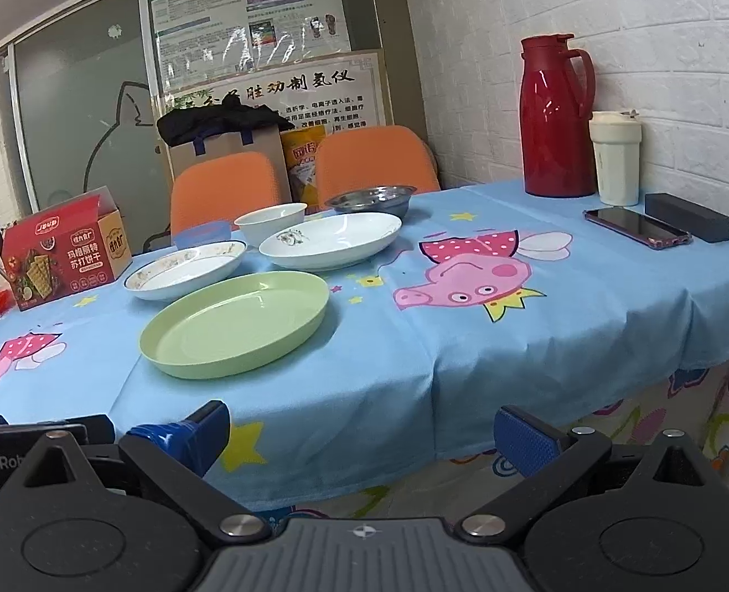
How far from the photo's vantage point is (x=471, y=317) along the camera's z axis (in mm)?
319

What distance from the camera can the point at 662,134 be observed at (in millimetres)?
476

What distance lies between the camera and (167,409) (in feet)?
0.86

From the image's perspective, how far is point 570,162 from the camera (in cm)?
62.6

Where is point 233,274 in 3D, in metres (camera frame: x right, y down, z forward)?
(-0.171, -0.029, 0.524)

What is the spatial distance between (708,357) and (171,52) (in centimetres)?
187.7

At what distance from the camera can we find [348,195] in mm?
689

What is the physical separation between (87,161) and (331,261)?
5.542 ft

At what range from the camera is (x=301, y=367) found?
0.29 m

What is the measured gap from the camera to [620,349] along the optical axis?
27.9cm

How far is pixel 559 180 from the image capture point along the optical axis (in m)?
0.65

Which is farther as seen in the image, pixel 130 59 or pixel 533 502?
pixel 130 59

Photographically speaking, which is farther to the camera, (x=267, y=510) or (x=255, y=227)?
(x=255, y=227)

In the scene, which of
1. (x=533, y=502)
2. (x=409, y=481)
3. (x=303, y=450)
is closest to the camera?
(x=533, y=502)

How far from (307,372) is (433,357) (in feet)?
0.29

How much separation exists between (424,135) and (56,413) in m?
1.66

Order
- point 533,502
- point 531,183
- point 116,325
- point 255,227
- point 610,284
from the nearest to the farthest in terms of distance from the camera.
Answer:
point 533,502 < point 610,284 < point 116,325 < point 255,227 < point 531,183

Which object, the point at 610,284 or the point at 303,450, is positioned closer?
the point at 303,450

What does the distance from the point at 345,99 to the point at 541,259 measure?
4.591 ft

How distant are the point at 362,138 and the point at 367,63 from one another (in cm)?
53.7

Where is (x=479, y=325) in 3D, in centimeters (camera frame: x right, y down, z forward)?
(8.8, 2.2, 30.7)

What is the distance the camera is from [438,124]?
4.886 feet

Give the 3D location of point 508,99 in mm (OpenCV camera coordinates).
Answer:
(365, -501, 924)
